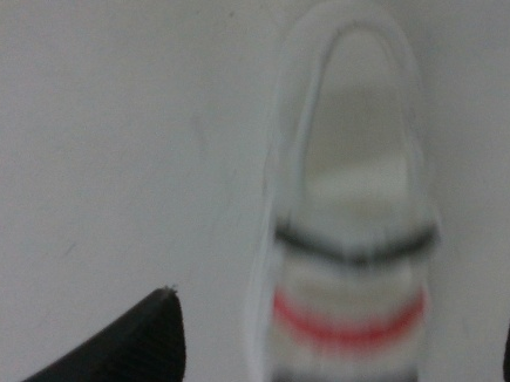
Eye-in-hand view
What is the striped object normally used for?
Wearing on a foot

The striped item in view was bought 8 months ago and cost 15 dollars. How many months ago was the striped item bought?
It was bought 8 months ago.

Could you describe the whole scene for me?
A whitish slip-on shoe with a dark band and a red band lies on a plain, pale surface. Dark shapes, probably the gripper's fingers, poke in at the lower left and the right edge. The whole picture is quite blurry.

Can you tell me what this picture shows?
It is a blurry view of a pale shoe or slipper with dark and red stripes, lying on a light surface.

Describe the move, relative to the hand, that would put the fingertips at the shoe at pixel (348, 251).
0.2 in right, then 0.0 in up, then 1.7 in forward.

